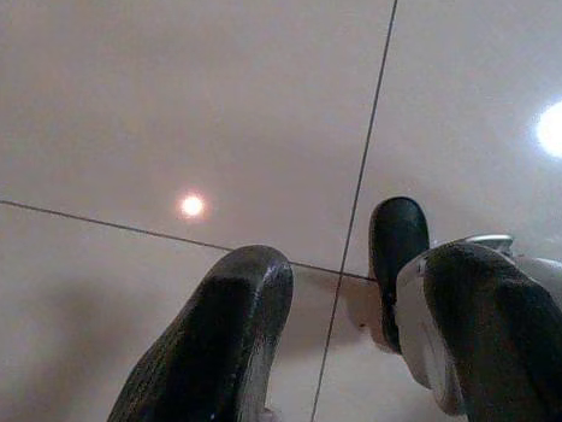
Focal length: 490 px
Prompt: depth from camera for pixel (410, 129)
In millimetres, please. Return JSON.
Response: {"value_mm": 605}

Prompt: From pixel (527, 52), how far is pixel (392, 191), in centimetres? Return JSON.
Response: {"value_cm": 23.3}

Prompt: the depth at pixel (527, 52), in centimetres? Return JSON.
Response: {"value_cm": 57.4}

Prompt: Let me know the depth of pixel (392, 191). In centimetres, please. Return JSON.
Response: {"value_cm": 61.3}

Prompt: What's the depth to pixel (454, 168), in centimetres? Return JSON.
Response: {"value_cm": 59.9}

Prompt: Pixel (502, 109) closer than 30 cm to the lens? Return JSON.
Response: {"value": false}

